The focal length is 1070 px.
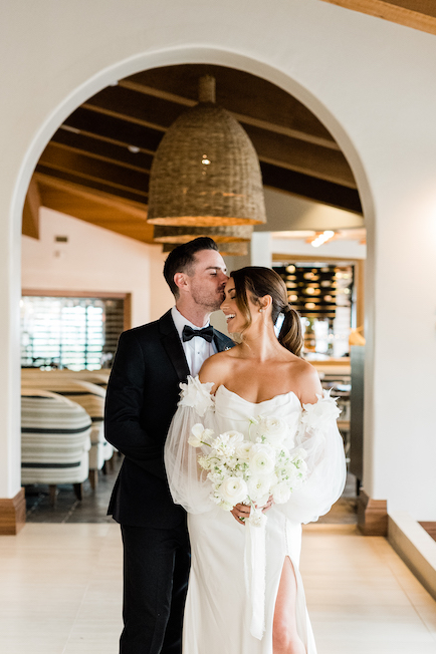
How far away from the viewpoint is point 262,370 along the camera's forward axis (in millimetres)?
3047

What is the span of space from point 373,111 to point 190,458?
4555mm

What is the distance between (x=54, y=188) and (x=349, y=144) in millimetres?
11818

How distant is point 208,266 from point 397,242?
159 inches

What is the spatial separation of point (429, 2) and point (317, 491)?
3.41 m

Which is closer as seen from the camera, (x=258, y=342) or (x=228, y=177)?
(x=258, y=342)

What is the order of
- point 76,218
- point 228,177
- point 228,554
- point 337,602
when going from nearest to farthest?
point 228,554 < point 337,602 < point 228,177 < point 76,218

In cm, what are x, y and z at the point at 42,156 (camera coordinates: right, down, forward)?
(-240, -232, 1502)

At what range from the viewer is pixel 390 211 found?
702cm

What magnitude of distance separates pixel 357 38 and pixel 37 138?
2150 millimetres

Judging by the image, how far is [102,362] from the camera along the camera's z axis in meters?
19.6

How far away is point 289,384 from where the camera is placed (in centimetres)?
302

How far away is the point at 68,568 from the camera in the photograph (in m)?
6.03

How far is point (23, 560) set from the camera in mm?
6218

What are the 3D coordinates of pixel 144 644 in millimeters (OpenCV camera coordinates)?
(-219, 937, 3098)

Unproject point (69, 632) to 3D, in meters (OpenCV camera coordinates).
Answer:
(-0.66, 1.37, 4.71)

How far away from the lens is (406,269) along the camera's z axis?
23.0ft

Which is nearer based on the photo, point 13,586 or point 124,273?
point 13,586

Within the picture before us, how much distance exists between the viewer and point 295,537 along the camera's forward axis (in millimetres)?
3039

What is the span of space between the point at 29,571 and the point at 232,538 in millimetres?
3249

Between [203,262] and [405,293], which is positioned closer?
[203,262]

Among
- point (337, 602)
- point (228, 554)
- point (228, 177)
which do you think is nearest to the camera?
point (228, 554)

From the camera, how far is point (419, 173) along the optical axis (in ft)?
23.1
